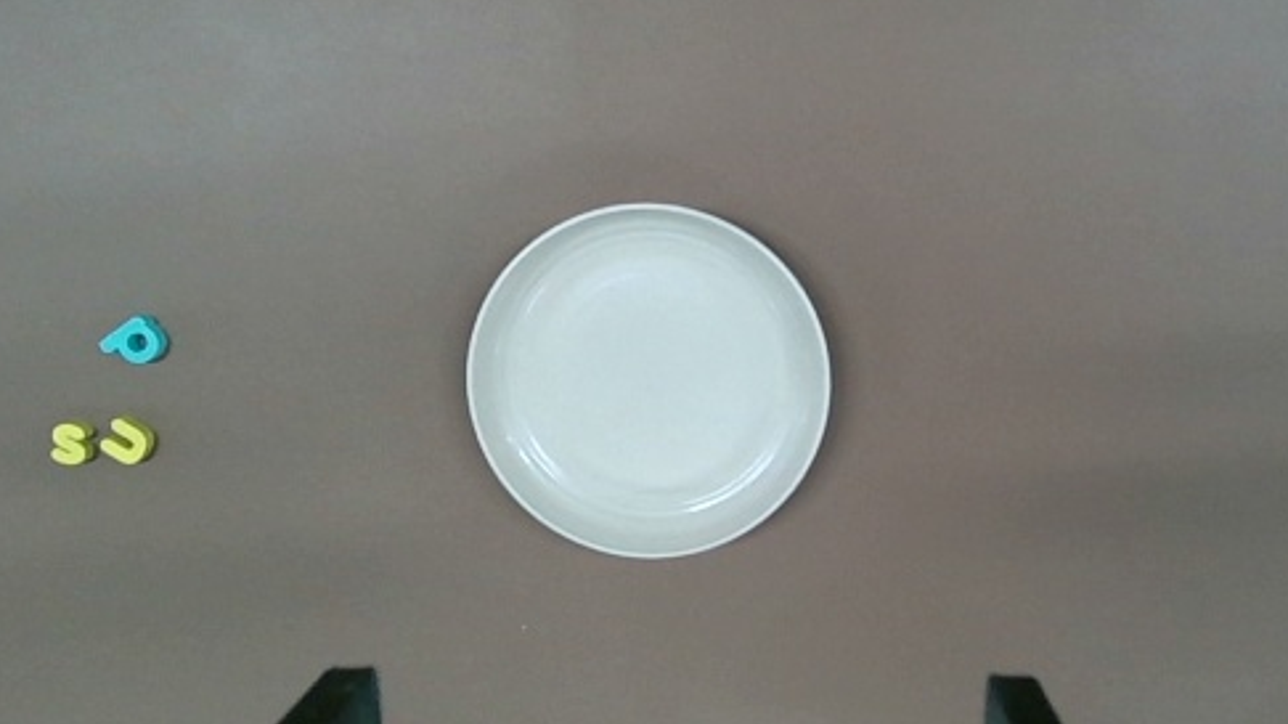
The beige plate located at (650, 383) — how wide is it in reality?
7.8 in

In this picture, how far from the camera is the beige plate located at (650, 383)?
22.8 in

